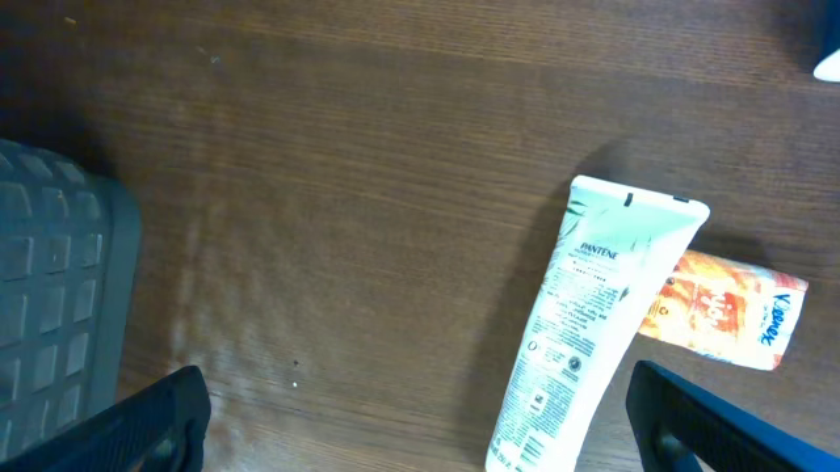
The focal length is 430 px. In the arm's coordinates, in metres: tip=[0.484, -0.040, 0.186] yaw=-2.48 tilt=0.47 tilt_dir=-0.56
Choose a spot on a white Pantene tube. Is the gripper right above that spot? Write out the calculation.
White Pantene tube: at (628, 228)
Going straight down, the gripper lands at: (468, 282)
Error right in the picture ≈ 0.089 m
Error up in the picture ≈ 0.036 m
Picture right, in the arm's axes = (cos(yaw), sin(yaw)) = (cos(-2.48), sin(-2.48)) = (-0.789, -0.614)
Picture up, in the arm's axes = (-sin(yaw), cos(yaw)) = (0.614, -0.789)
Move = error right × picture right + error up × picture up = 0.089 × (-0.789, -0.614) + 0.036 × (0.614, -0.789) = (-0.048, -0.083) m
New position = tip + move = (0.484, -0.040) + (-0.048, -0.083) = (0.436, -0.123) m
Length of the move = √((-0.048)² + (-0.083)²) = 0.096 m
Lined up (within 0.02 m)? 0.096 ≥ 0.02, so no
